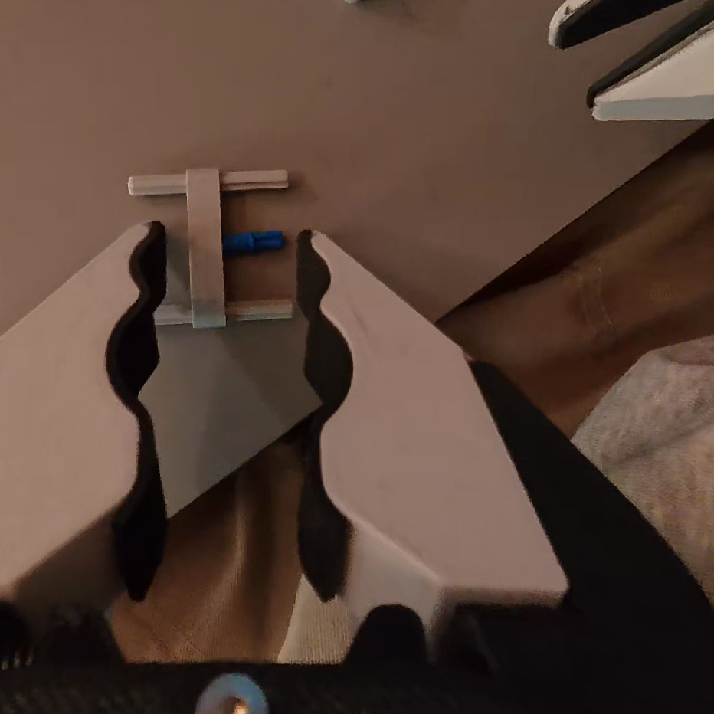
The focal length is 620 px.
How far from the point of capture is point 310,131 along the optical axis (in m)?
0.15

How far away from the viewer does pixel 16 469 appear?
7.1 cm

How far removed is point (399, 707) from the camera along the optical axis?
5.6cm

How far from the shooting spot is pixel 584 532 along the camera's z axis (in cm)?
7.8

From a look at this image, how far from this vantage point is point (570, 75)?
16.7 centimetres

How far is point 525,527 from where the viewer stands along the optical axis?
0.08 metres

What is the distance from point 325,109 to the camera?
0.504 feet

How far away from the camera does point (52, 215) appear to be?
14.0 centimetres
